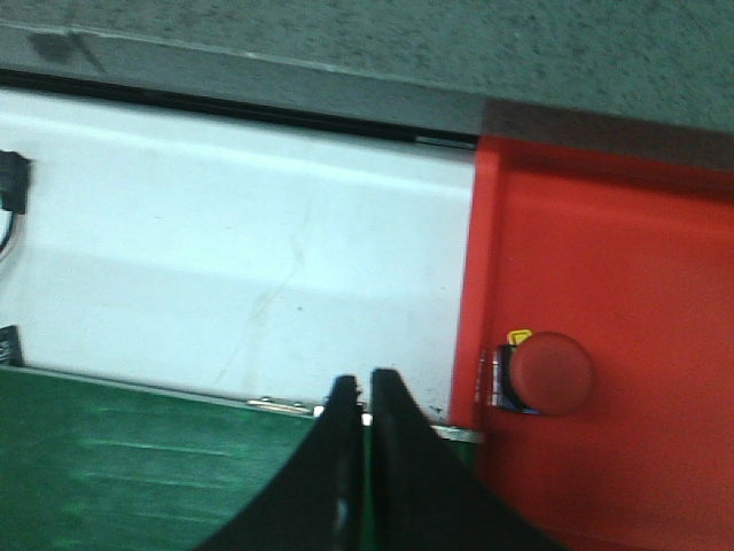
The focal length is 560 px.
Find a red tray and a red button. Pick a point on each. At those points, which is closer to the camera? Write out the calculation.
Red tray: pixel (600, 249), depth ≈ 34.9 cm
Red button: pixel (552, 375), depth ≈ 25.8 cm
Comparison: 25.8 < 34.9
Answer: red button
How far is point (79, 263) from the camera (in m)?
0.356
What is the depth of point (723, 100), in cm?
26.9
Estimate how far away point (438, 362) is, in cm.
33.5
